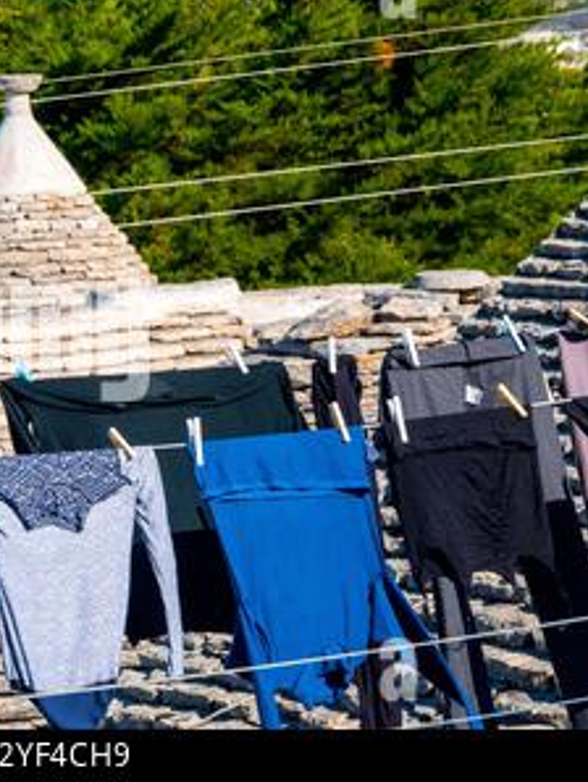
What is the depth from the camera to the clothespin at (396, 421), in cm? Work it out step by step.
Edges: (392, 396), (403, 444)
True size across the view ≈ 14.9 cm
Size in pixels = √((403 - 392)² + (444 - 396)²) = 49 px
Focal length ≈ 3860 px
Depth = focal length × true size / size in pixels = 3860 × 14.9 / 49 = 1173.8 cm
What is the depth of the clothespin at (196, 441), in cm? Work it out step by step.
Edges: (192, 416), (200, 467)
True size across the view ≈ 15.0 cm
Size in pixels = √((200 - 192)² + (467 - 416)²) = 52 px
Depth = focal length × true size / size in pixels = 3860 × 15.0 / 52 = 1113.5 cm
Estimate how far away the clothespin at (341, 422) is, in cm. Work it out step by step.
Edges: (332, 401), (347, 442)
True size across the view ≈ 13.1 cm
Size in pixels = √((347 - 332)² + (442 - 401)²) = 44 px
Depth = focal length × true size / size in pixels = 3860 × 13.1 / 44 = 1149.2 cm
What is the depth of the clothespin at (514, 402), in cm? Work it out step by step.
Edges: (497, 385), (527, 418)
True size across the view ≈ 13.6 cm
Size in pixels = √((527 - 497)² + (418 - 385)²) = 45 px
Depth = focal length × true size / size in pixels = 3860 × 13.6 / 45 = 1166.6 cm
